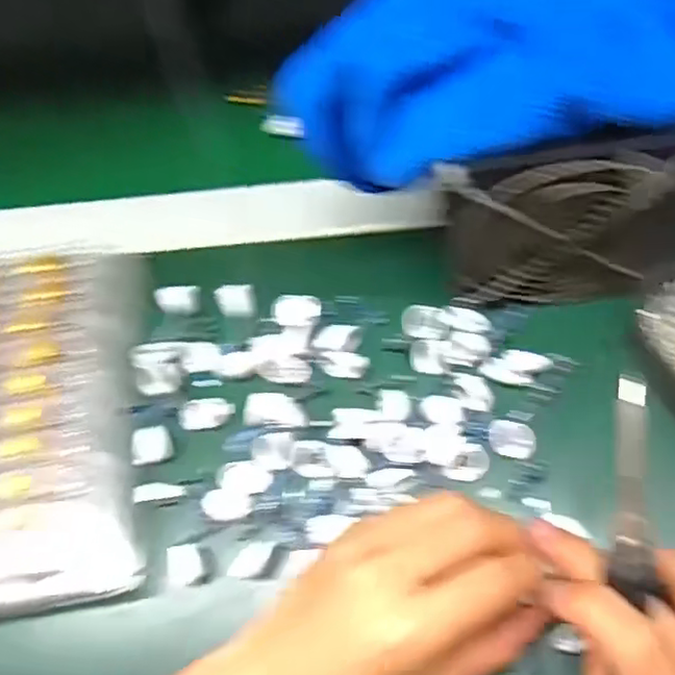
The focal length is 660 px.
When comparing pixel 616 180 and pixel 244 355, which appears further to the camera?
pixel 244 355

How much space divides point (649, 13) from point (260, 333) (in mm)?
251

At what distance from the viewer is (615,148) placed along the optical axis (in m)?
0.256

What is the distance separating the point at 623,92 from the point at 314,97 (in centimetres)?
13.4

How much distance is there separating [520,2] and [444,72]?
0.126 feet

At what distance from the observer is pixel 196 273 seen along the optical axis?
407 mm

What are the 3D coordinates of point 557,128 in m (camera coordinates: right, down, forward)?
(0.087, -0.082, 0.253)

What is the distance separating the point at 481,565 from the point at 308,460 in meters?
0.130

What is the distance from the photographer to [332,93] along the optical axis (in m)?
0.297

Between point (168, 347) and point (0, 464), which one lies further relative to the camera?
point (168, 347)

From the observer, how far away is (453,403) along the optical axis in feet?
1.130

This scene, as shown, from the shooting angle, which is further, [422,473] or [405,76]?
[422,473]

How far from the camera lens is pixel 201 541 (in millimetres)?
352

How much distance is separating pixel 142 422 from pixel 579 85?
269 millimetres

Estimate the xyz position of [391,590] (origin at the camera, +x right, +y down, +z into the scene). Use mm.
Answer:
(20, 90, 235)

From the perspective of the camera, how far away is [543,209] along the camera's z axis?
28.5 centimetres

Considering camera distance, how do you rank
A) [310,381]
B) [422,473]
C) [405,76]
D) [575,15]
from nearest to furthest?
[575,15] → [405,76] → [422,473] → [310,381]

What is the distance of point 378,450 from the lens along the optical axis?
33.6cm

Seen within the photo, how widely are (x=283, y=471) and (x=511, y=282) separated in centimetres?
15.5

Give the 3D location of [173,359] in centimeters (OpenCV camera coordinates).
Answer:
(-8.7, 1.3, 39.6)

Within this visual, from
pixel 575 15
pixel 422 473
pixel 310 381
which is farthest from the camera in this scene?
pixel 310 381

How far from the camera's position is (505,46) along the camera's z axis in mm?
248

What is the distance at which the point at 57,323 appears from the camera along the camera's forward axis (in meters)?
0.391
